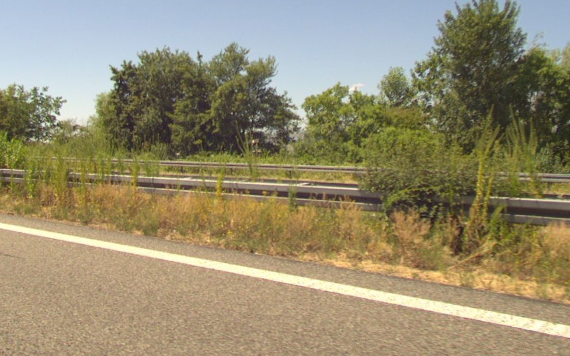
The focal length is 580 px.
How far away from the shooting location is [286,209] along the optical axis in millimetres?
8622

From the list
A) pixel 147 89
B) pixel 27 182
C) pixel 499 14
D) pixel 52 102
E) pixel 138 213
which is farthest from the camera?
pixel 52 102

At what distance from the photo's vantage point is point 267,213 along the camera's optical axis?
8.59 metres

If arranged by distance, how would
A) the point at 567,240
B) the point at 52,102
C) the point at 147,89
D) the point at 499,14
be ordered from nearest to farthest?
the point at 567,240 → the point at 499,14 → the point at 147,89 → the point at 52,102

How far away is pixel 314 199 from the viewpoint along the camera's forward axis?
8656mm

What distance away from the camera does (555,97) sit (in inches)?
1154

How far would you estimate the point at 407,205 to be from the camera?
7.86 m

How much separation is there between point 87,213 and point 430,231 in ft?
21.9

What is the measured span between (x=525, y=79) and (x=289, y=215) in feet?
73.4

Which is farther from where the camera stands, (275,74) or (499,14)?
(275,74)

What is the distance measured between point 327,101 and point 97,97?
29.9m

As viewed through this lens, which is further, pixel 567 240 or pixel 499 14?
pixel 499 14

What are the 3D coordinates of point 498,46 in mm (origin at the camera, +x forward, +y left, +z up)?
(28124, -9780, 5952)

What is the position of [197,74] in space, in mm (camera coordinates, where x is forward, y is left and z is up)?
(40339, 6221, 7098)

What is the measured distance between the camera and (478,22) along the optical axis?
27530 millimetres

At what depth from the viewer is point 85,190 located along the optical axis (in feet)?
37.5

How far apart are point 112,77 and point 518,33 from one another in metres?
29.5

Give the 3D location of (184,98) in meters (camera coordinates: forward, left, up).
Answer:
(41.37, 7.32, 5.56)

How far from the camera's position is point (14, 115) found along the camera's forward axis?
177 feet

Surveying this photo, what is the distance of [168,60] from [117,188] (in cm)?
3268

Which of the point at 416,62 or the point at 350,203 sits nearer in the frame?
the point at 350,203

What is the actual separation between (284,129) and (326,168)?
12.0m

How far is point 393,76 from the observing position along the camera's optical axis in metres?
39.7
